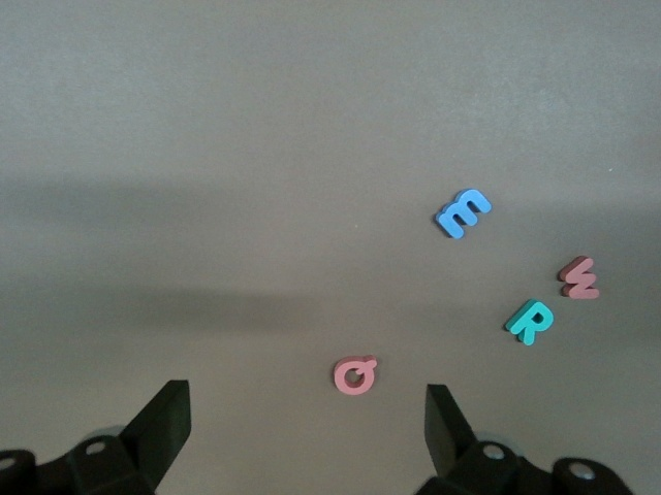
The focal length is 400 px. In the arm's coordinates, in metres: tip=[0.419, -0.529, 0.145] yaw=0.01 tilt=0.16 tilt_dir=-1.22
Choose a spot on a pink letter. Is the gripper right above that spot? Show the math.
Pink letter: pixel (355, 375)
Going straight down, the gripper lands at: (309, 285)
Offset right in the image ≈ 0.036 m
Offset up in the image ≈ -0.082 m
Image right, in the arm's axes = (cos(yaw), sin(yaw)) = (cos(0.01), sin(0.01)) = (1.000, 0.010)
Image up, in the arm's axes = (-sin(yaw), cos(yaw)) = (-0.010, 1.000)
Move = offset right · image right + offset up · image up = 0.036 · (1.000, 0.010) + (-0.082) · (-0.010, 1.000) = (0.037, -0.082) m
Goal = tip + move = (0.419, -0.529) + (0.037, -0.082) = (0.456, -0.611) m
Distance to move = √(0.037² + (-0.082)²) = 0.090 m
Lined up (within 0.02 m)? 0.090 ≥ 0.02, so no
